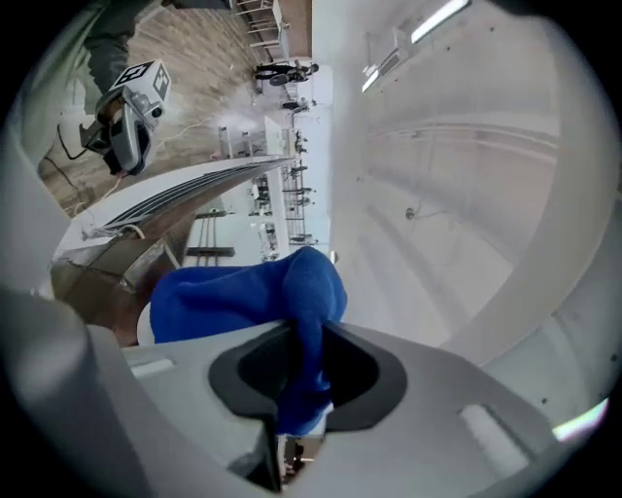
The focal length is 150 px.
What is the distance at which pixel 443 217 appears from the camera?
1.95 metres

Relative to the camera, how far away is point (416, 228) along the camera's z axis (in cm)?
269.3

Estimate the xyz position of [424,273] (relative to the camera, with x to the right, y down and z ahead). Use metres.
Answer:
(2.218, 0.521, 2.456)

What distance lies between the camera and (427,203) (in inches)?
90.83

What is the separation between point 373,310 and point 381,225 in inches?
109.91

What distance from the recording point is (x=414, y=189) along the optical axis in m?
2.62

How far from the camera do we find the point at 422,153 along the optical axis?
86.16 inches

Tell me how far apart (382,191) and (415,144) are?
5.661ft

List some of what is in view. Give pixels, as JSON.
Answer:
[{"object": "cloth", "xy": [248, 293]}]

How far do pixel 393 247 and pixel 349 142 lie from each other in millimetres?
4709

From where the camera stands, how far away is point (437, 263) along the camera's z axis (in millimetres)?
2125

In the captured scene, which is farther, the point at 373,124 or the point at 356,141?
the point at 356,141

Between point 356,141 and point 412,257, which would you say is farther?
point 356,141

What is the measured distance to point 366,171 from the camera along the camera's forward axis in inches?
188.95

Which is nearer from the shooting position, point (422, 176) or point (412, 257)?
point (422, 176)

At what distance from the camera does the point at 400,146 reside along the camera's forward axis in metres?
2.80

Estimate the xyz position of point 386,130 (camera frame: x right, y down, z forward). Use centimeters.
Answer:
(209.1, -326.7, 320.6)

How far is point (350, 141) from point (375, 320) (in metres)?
6.84
